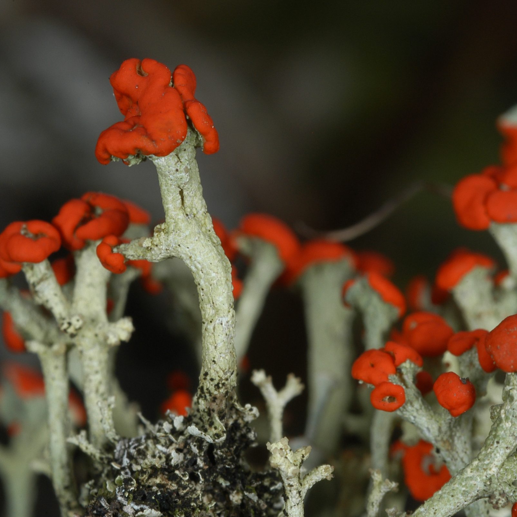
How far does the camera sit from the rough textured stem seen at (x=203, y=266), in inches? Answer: about 1.5in
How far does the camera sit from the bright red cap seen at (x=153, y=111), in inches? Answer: about 1.3in
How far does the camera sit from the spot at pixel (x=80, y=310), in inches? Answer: about 1.7in
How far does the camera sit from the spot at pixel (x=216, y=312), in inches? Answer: about 1.5in
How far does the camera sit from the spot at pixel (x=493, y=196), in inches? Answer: about 1.7in
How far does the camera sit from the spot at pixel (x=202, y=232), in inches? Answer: about 1.5in
